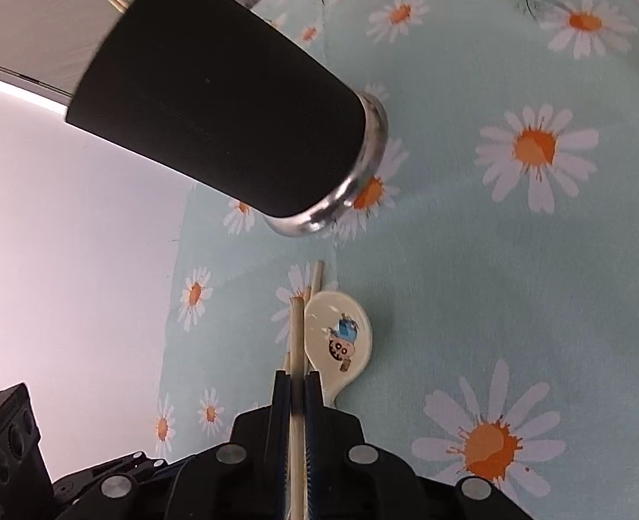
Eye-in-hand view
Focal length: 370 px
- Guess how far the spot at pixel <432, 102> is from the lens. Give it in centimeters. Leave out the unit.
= 19.9
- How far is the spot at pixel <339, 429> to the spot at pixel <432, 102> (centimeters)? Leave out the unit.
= 18.8
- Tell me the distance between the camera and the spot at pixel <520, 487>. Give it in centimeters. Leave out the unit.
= 10.3
